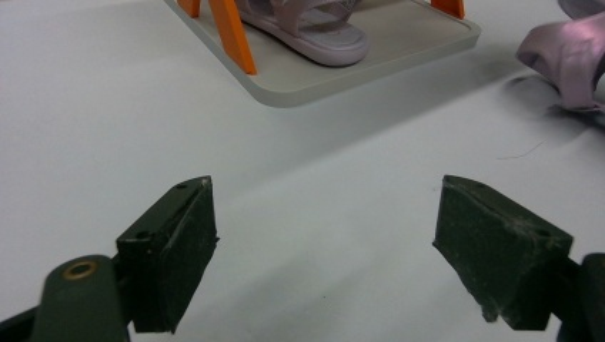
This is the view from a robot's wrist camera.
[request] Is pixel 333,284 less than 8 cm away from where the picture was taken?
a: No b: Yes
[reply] a
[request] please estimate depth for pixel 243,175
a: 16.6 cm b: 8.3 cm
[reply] a
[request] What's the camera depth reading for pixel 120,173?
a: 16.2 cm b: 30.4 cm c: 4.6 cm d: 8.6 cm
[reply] a
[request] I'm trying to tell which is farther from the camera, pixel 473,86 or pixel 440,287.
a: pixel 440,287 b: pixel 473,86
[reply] b
